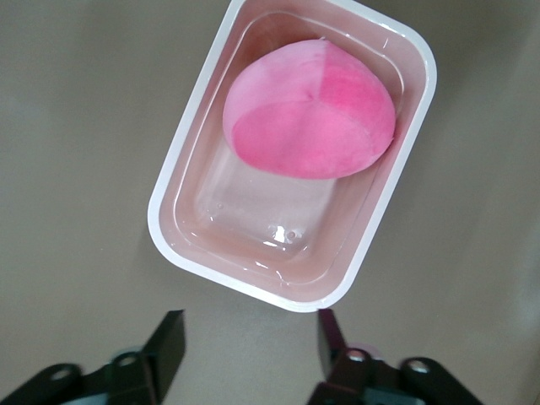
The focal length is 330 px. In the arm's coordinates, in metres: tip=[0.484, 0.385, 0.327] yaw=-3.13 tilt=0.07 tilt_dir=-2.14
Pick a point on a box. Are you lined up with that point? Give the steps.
Box: pixel (285, 240)
Spot straight below the gripper: (255, 232)
Gap right in the picture ≈ 0.043 m
Gap up in the picture ≈ -0.012 m
Picture right, in the arm's axes = (cos(yaw), sin(yaw)) = (cos(-3.13), sin(-3.13)) = (-1.000, -0.012)
Picture up, in the arm's axes = (-sin(yaw), cos(yaw)) = (0.012, -1.000)
Move = gap right × picture right + gap up × picture up = 0.043 × (-1.000, -0.012) + (-0.012) × (0.012, -1.000) = (-0.043, 0.011) m
Target = tip + move = (0.484, 0.385) + (-0.043, 0.011) = (0.441, 0.396) m
Distance to move = √((-0.043)² + 0.011²) = 0.044 m
Lined up (within 0.02 m)? 0.044 ≥ 0.02, so no
